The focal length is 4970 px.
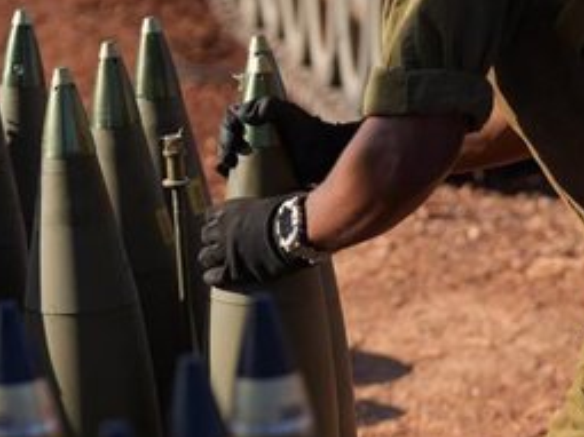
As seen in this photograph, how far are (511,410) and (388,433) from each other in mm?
375

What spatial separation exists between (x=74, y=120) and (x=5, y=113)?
1.37m

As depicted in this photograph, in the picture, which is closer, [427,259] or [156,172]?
[156,172]

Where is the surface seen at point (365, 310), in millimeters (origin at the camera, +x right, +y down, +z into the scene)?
(199, 248, 13477)

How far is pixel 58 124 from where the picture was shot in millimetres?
6886

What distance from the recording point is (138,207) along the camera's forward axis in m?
7.58

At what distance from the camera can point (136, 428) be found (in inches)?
277

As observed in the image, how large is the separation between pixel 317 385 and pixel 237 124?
0.42 metres

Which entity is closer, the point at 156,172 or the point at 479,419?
the point at 156,172

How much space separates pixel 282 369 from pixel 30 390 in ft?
0.93

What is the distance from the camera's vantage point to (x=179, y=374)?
4837 mm

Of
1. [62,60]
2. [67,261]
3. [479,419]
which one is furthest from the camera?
[62,60]

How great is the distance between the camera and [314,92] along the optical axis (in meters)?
17.3

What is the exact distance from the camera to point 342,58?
16920 mm

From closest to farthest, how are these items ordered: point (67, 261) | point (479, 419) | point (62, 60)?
point (67, 261), point (479, 419), point (62, 60)

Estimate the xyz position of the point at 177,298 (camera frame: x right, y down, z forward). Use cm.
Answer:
(-18, 12, 761)

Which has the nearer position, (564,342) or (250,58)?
(250,58)

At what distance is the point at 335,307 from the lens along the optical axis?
7573 mm

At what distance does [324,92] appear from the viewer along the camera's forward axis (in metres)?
17.1

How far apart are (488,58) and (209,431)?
1.73m

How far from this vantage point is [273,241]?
22.4ft

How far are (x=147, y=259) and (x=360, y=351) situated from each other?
5.24 metres

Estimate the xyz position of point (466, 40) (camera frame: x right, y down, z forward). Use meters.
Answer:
(0.22, -0.23, 6.37)
